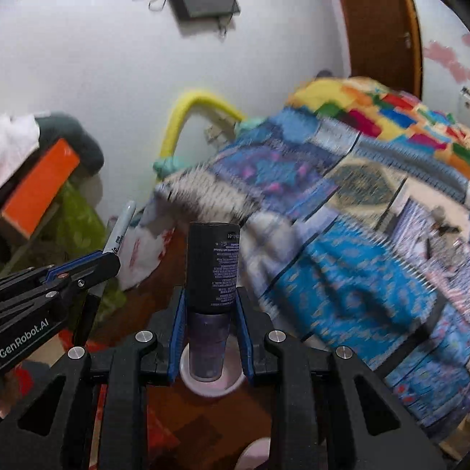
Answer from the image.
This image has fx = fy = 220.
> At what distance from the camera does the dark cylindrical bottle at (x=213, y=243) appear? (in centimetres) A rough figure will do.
10 centimetres
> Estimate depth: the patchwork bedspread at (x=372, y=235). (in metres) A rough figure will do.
0.32 metres
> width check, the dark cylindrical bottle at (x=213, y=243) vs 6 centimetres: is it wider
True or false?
False
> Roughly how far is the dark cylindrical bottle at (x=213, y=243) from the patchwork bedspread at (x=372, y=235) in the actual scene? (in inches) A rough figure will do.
14 inches
